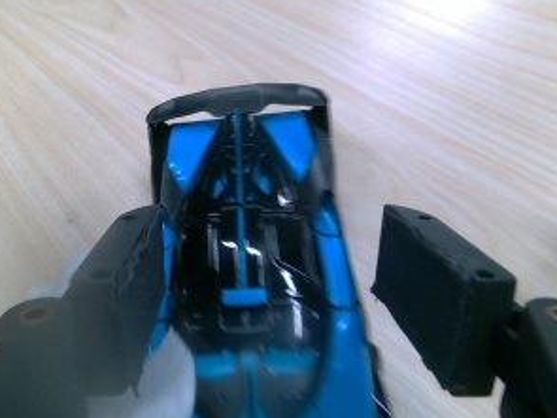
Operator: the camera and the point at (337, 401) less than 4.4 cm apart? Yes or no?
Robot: No.
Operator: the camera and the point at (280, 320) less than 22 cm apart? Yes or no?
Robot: Yes.
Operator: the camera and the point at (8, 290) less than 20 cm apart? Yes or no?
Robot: Yes.
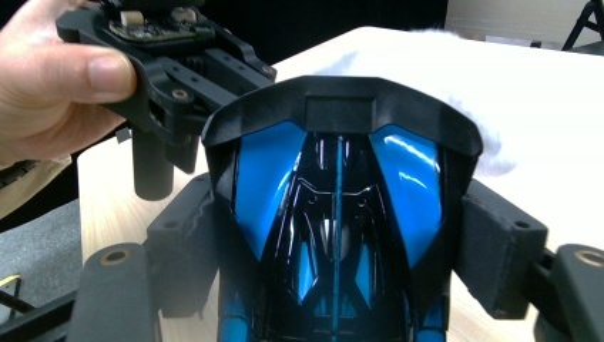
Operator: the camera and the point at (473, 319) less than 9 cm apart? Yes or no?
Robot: No.
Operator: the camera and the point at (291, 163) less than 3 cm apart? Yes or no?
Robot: No.
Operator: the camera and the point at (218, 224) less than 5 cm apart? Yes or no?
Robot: No.
